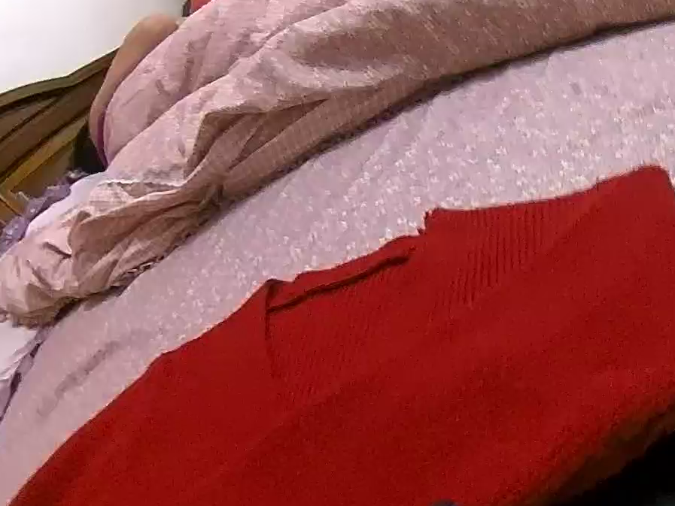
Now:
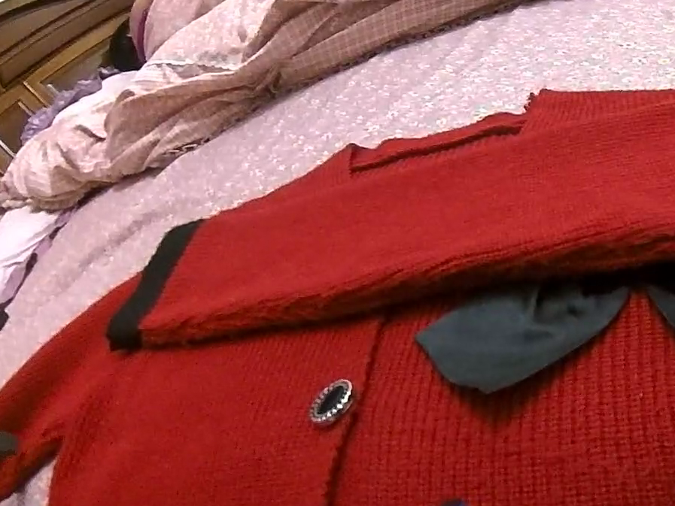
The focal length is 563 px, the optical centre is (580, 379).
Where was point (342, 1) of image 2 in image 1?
[268, 109]
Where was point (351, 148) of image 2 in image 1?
[269, 284]
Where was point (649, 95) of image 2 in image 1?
[531, 207]
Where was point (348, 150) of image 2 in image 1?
[267, 287]
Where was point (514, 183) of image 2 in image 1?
[394, 333]
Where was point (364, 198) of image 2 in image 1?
[273, 349]
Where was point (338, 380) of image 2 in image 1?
out of view
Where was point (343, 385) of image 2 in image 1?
out of view
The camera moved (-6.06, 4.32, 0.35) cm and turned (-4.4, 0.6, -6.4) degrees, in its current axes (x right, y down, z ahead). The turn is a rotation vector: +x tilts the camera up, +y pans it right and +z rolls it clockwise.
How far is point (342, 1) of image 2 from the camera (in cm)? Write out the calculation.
Match in image 1: (268, 109)
Lens distortion: too large to triangulate
Depth by eye ≈ 51.7 cm
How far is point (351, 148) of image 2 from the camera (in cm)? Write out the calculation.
Match in image 1: (269, 284)
Lens distortion: too large to triangulate
Depth by eye ≈ 35.4 cm
